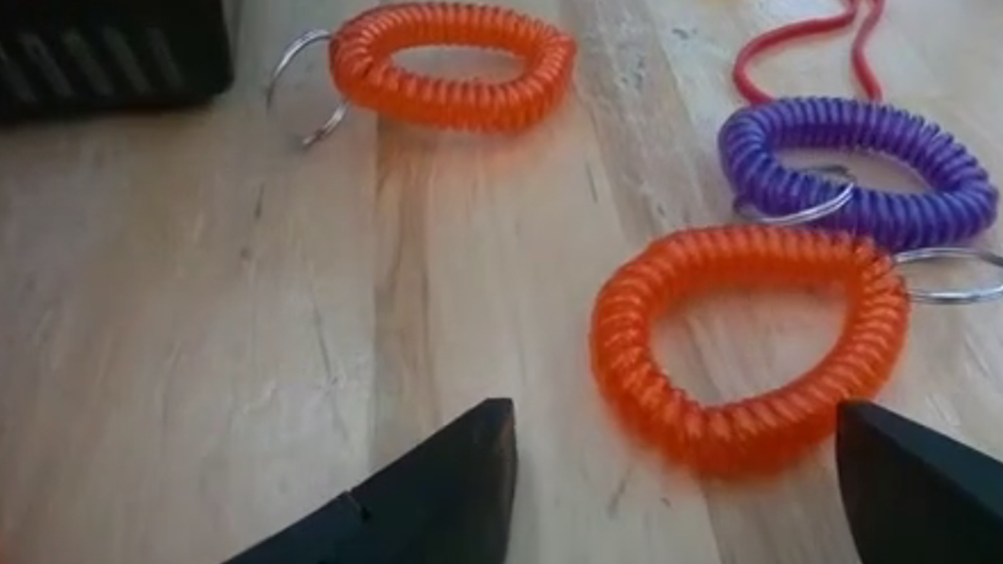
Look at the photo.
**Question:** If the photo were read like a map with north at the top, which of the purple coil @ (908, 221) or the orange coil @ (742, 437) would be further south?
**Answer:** the orange coil

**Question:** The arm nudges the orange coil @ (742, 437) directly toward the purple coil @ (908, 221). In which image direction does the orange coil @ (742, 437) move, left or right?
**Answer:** right

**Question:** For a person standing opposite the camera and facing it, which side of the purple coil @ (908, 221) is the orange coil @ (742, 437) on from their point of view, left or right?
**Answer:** right

